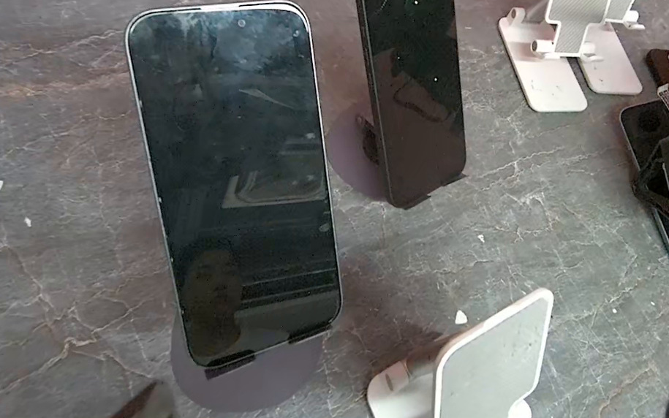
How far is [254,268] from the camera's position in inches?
9.33

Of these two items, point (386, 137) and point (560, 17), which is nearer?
point (386, 137)

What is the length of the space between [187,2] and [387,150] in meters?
0.223

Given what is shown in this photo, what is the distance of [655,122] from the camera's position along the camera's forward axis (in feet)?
1.329

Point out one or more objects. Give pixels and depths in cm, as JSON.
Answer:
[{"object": "matching stand", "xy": [354, 175], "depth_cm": 36.8}, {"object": "dark round-based stand", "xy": [249, 386], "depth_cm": 30.4}, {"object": "empty white folding stand", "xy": [485, 373], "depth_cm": 21.8}]

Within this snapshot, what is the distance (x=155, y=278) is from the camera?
0.320m

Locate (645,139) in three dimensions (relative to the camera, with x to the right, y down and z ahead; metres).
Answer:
(0.281, -0.056, 0.403)

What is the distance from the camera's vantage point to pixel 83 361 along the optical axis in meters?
0.299

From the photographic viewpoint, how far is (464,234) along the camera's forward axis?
14.27 inches

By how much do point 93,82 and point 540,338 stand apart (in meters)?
0.325

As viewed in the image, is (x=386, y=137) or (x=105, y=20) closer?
(x=386, y=137)

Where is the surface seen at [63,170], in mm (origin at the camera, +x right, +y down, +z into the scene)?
(-162, -26, 338)

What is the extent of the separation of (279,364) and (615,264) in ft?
0.863

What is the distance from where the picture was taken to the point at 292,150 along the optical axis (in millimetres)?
225

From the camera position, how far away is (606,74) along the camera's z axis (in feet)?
1.497

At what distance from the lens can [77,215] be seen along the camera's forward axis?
1.077 feet

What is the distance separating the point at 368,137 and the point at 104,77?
18.9cm

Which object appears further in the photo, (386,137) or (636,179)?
(636,179)
